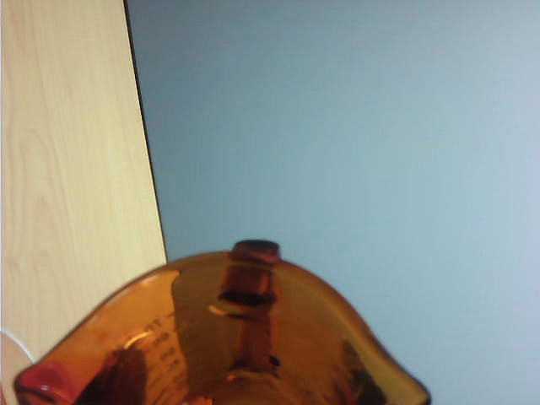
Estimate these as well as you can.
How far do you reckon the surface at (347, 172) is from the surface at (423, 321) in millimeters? 203
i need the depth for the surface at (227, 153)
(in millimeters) 531
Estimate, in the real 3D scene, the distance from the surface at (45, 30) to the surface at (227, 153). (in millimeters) 246
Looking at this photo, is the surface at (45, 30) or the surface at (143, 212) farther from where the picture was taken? surface at (143, 212)
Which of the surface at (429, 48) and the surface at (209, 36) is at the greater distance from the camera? surface at (209, 36)
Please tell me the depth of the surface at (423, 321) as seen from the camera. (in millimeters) 469
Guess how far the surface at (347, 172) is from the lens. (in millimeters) 489
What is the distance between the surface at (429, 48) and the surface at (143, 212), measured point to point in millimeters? 417
